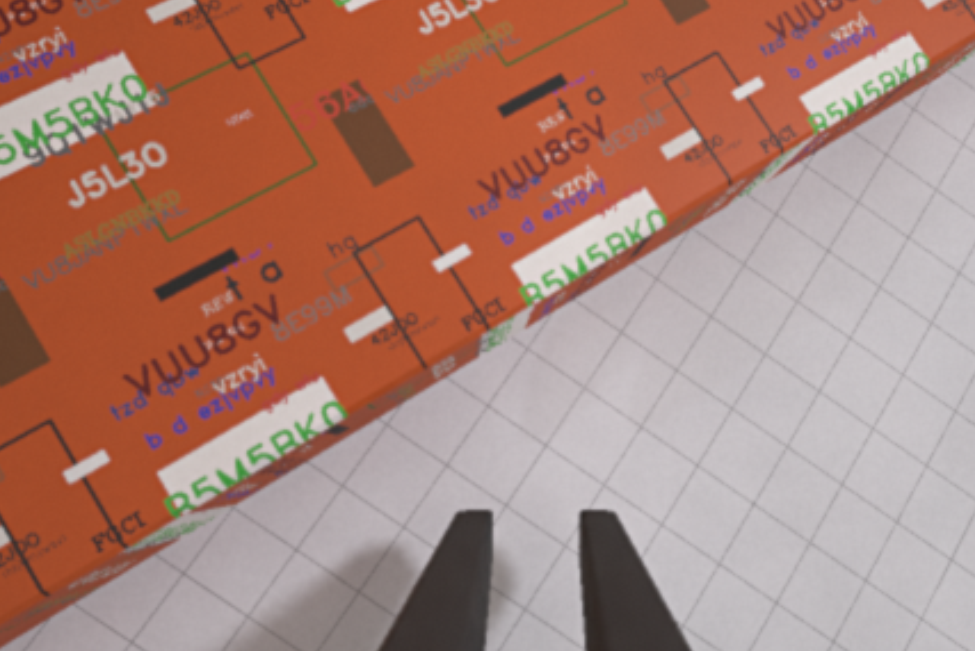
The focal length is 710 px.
### camera to the box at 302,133 distance pls
Give it in cm.
9.5 cm

### For the TCP to reach the surface at 661,457, what translation is needed in the TCP frame? Give it in cm.
Right: 2.0 cm, up: 0.0 cm, forward: 2.0 cm

### What forward advance puts the fingertips level with the surface at 101,261? Give it in cm.
0.7 cm

### Could you tell me the side and height adjustment to line the gripper up with the surface at 101,261? Give it in cm.
Left: 5.4 cm, up: 3.7 cm

### How far apart are the fingertips and the surface at 649,462? Give it in cm.
2.7 cm

### quick check: the box left or right of the tool tip
Left

